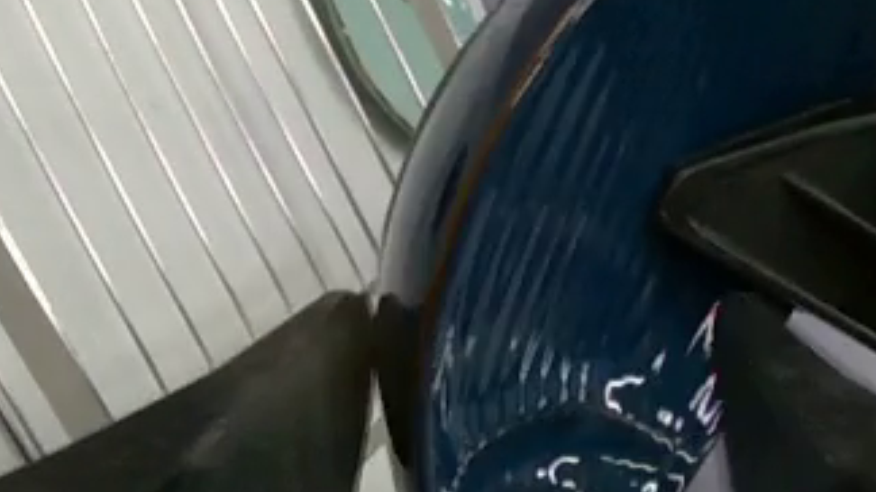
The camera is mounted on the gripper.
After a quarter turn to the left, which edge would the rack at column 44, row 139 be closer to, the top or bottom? Bottom.
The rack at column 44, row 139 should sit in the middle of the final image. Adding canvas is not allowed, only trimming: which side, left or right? Right.
